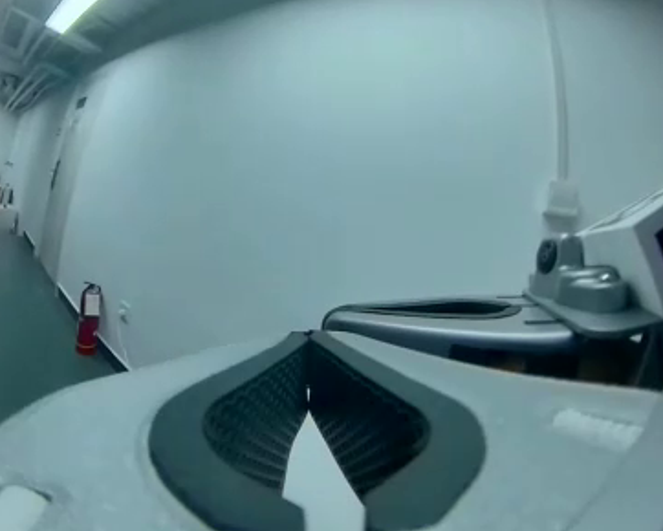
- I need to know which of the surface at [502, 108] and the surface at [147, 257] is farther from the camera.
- My answer is the surface at [147, 257].
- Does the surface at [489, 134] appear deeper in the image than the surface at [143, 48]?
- no
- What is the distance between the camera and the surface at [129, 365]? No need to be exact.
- About 1393 mm.
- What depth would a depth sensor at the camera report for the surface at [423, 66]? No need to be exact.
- The camera is 745 mm from the surface at [423, 66].
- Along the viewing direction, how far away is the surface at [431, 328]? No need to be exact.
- 104 mm from the camera.
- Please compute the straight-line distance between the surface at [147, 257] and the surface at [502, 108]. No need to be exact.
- Somewhere around 1668 mm.
